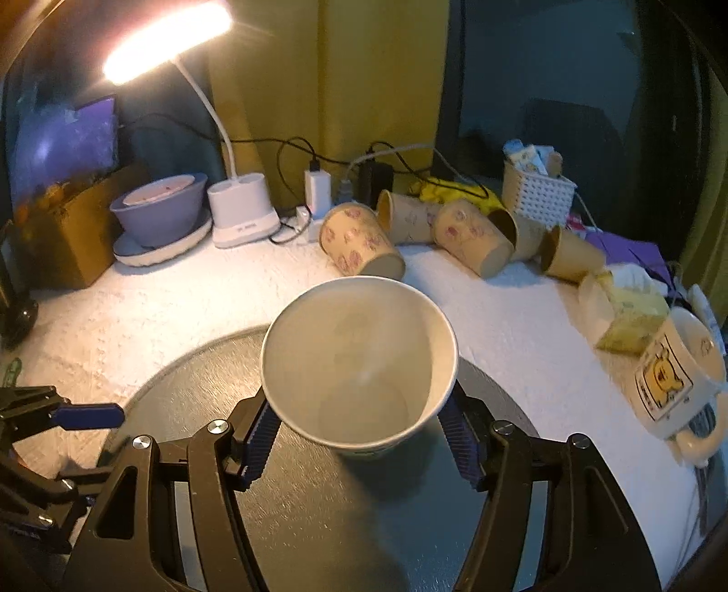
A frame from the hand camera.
I'd like to know which is nearer the camera: pixel (347, 274) or the white paper cup @ (360, 369).
The white paper cup @ (360, 369).
I'd like to know which is nearer the camera: pixel (236, 144) or the round grey mat @ (182, 374).
The round grey mat @ (182, 374).
I'd like to know which is nearer the camera: pixel (522, 240) or pixel (523, 441).
Pixel (523, 441).
